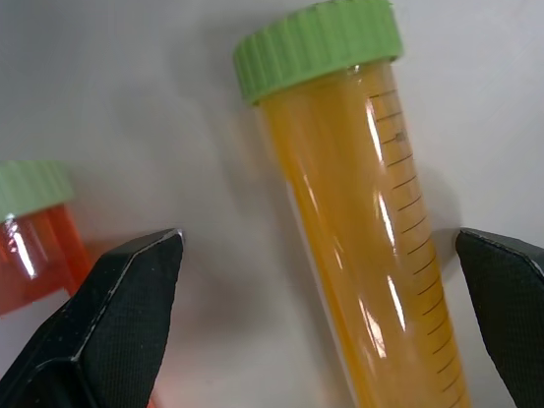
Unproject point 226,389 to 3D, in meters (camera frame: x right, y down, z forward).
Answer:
(-0.012, 0.050, 0.105)

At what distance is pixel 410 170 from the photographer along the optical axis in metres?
0.08

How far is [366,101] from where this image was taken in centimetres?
7.6

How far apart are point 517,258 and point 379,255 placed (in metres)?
0.03

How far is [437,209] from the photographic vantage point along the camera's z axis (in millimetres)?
95

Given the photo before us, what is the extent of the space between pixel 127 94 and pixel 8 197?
3.5cm

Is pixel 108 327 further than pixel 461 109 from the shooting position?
No

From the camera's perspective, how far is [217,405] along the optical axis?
10.6 cm

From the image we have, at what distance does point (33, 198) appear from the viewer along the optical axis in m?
0.09

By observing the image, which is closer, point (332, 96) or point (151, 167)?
point (332, 96)

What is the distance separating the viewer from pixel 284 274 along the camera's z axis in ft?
0.33

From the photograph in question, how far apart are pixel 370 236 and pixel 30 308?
0.250 ft

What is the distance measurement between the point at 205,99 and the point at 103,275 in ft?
0.15

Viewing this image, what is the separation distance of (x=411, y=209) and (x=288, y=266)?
3.5 centimetres

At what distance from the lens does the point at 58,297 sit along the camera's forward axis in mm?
90

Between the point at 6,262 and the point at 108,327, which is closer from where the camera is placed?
the point at 108,327

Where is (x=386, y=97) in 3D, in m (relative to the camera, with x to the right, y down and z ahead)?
(0.023, -0.021, 0.078)

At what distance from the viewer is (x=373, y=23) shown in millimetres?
72

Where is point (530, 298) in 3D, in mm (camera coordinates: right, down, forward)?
(47, 17, 69)

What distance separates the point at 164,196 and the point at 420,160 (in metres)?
0.06

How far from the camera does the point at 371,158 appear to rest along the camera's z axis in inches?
3.07
